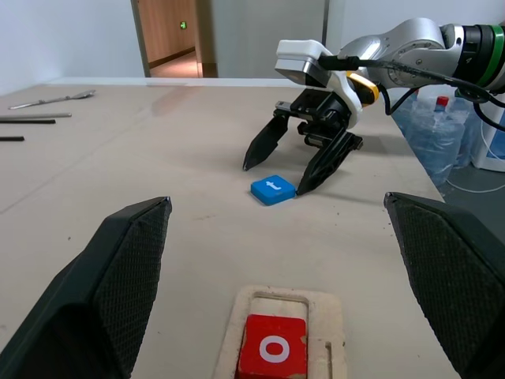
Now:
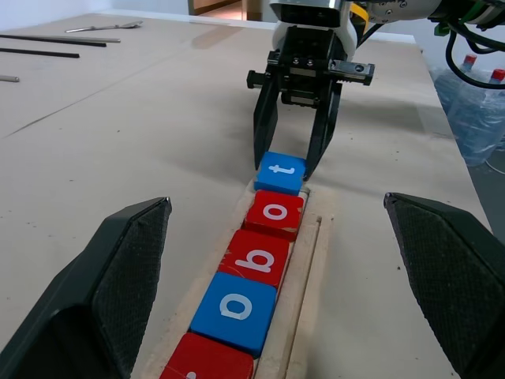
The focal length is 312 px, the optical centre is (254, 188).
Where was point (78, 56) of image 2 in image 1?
[23, 139]
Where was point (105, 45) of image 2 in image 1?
[54, 121]
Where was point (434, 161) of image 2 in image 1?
hidden
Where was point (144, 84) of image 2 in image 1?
[101, 168]
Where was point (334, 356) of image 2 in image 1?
out of view
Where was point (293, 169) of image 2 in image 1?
moved
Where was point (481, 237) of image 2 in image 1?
on the gripper
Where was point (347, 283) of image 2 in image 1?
out of view
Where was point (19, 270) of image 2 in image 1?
out of view
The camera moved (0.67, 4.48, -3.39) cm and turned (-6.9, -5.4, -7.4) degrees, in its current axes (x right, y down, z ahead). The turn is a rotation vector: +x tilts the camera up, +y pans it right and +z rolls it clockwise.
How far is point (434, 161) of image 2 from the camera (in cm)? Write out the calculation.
Match in image 1: hidden, so can't triangulate
Estimated depth ≈ 26.1 cm
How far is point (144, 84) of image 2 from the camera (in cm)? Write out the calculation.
Match in image 1: (101, 168)
Lens distortion: small
Corrected for the turn = (101, 168) rotated by (6.9, 5.4, 7.4) degrees = (140, 114)
Disparity in y = 114 - 84 = 30 px
Pixels from centre = 114 - 188 = -74 px
Depth = (focal length * move down - pixels from centre * move ahead) / disparity = (312 * 4.48 - (-74) * (-3.39)) / 30 = (1397.76 - 250.86) / 30 = 1146.9 / 30 = 38.2 cm
